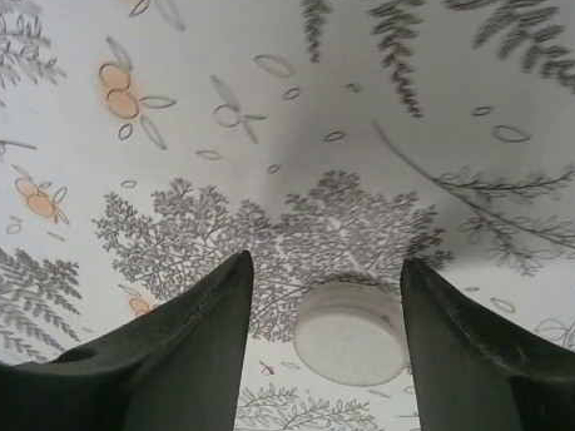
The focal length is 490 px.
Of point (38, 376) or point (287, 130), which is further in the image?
point (287, 130)

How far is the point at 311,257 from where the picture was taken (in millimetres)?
158

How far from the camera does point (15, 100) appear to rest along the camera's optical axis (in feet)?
0.501

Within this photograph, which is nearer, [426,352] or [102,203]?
[426,352]

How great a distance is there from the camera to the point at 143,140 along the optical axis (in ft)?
0.486

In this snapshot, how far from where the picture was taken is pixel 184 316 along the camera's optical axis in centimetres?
9.7

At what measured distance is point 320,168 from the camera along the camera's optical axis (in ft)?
0.446

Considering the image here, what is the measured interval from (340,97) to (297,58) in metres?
0.014

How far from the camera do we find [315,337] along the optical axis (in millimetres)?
166

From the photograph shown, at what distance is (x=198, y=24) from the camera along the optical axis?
120 millimetres

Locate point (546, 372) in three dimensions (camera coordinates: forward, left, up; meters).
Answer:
(0.061, -0.033, -0.020)

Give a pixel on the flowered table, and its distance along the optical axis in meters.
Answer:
(491, 29), 0.101 meters

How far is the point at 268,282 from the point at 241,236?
0.83 inches

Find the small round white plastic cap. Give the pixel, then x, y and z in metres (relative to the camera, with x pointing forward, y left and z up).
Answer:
(350,335), at (0.161, -0.021, -0.039)

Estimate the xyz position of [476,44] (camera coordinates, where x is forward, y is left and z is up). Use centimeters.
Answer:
(10.4, -4.2, 3.8)

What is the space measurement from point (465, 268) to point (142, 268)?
11.4 cm

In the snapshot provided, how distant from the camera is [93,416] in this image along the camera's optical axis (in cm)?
5.5

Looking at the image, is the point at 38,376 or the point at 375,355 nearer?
the point at 38,376

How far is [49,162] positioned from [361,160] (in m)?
0.102
